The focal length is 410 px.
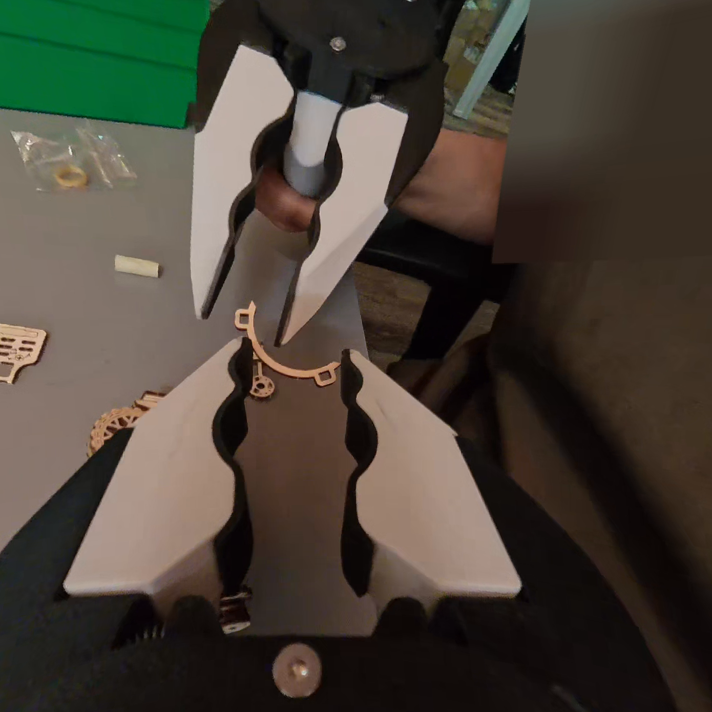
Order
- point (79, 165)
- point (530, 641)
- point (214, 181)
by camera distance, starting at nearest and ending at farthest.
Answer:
point (530, 641) < point (214, 181) < point (79, 165)

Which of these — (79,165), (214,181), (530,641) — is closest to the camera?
(530,641)

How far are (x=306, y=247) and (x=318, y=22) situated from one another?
0.183 meters

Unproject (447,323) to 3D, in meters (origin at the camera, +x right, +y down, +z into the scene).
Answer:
(0.089, -0.029, 0.441)

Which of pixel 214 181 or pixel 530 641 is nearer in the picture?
pixel 530 641

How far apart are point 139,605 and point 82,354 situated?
0.617 feet

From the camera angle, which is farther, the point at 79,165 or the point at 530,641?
the point at 79,165

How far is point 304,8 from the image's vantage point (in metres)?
0.166

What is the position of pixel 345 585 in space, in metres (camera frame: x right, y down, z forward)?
(-0.006, 0.107, 0.183)

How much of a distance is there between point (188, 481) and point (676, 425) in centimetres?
18.8

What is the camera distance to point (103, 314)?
22.2 centimetres

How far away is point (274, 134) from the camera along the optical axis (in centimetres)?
15.9

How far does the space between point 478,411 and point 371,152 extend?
0.180m

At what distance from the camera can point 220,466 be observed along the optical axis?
0.080 metres

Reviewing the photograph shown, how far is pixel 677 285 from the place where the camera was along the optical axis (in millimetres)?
199

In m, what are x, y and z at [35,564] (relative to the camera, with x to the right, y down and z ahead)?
(-0.051, 0.033, 0.057)

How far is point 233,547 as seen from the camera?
6.7 cm

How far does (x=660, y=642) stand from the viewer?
16.7cm

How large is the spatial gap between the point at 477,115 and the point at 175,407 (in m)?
4.332

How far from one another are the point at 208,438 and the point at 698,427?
183 millimetres

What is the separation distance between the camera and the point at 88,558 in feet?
0.194

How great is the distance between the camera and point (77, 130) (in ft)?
0.968
